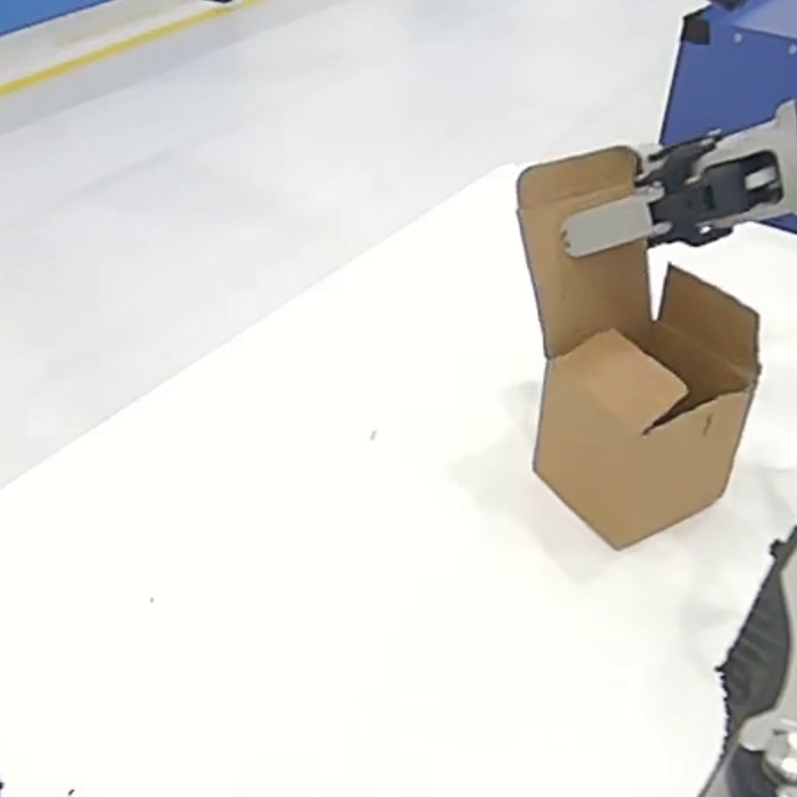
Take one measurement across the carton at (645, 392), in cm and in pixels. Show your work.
Physical span ~ 20.7 cm
Edge pixels: (629, 151), (655, 531)
Span in pixels = sqrt((655 - 629)**2 + (531 - 151)**2) = 381 px
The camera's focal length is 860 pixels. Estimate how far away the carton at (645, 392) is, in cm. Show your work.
Depth = focal length * physical span / span in pixels = 860 * 20.7 / 381 = 46.7 cm
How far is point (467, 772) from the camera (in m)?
0.382
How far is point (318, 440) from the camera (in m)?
0.544
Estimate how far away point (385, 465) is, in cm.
52.7
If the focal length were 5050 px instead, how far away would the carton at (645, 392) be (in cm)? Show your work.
Depth = focal length * physical span / span in pixels = 5050 * 20.7 / 381 = 274.4 cm
